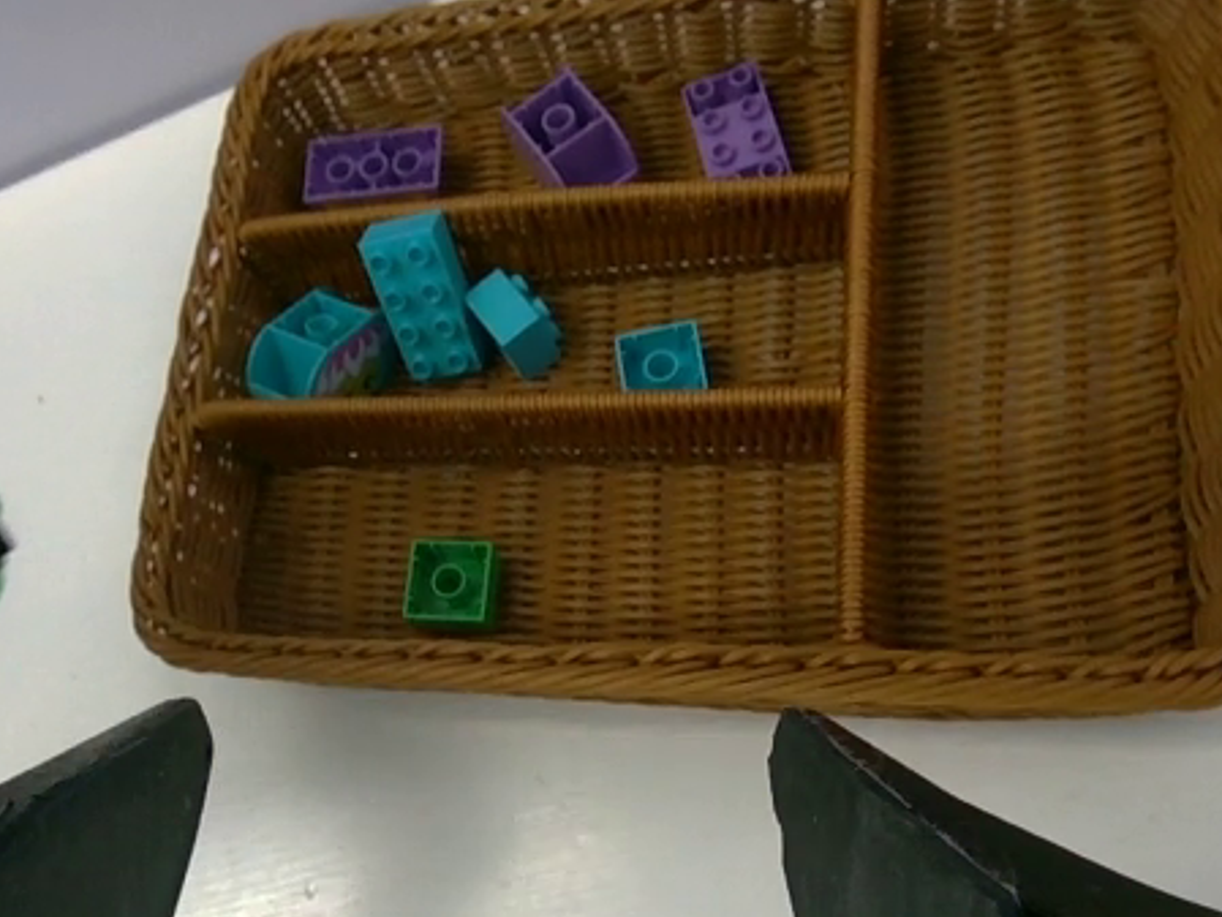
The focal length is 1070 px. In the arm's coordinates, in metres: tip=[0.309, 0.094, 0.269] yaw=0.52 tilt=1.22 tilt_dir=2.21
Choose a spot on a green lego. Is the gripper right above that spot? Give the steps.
Green lego: at (455, 572)
Spot straight below the gripper: (752, 872)
Error right in the picture ≈ -0.099 m
Error up in the picture ≈ 0.111 m
Picture right, in the arm's axes = (cos(yaw), sin(yaw)) = (cos(0.52), sin(0.52)) = (0.868, 0.497)
Picture up, in the arm's axes = (-sin(yaw), cos(yaw)) = (-0.497, 0.868)
Move = error right × picture right + error up × picture up = -0.099 × (0.868, 0.497) + 0.111 × (-0.497, 0.868) = (-0.141, 0.047) m
Goal = tip + move = (0.309, 0.094) + (-0.141, 0.047) = (0.168, 0.141) m
Distance to move = √((-0.141)² + 0.047²) = 0.149 m
Lined up (within 0.02 m)? 0.149 ≥ 0.02, so no
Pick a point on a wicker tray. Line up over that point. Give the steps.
Wicker tray: at (994, 469)
Spot straight below the gripper: (752, 872)
Error right in the picture ≈ 0.096 m
Error up in the picture ≈ 0.138 m
Picture right, in the arm's axes = (cos(yaw), sin(yaw)) = (cos(0.52), sin(0.52)) = (0.868, 0.497)
Picture up, in the arm's axes = (-sin(yaw), cos(yaw)) = (-0.497, 0.868)
Move = error right × picture right + error up × picture up = 0.096 × (0.868, 0.497) + 0.138 × (-0.497, 0.868) = (0.015, 0.167) m
Goal = tip + move = (0.309, 0.094) + (0.015, 0.167) = (0.324, 0.261) m
Distance to move = √(0.015² + 0.167²) = 0.168 m
Lined up to begin with (within 0.02 m)? 0.168 ≥ 0.02, so no
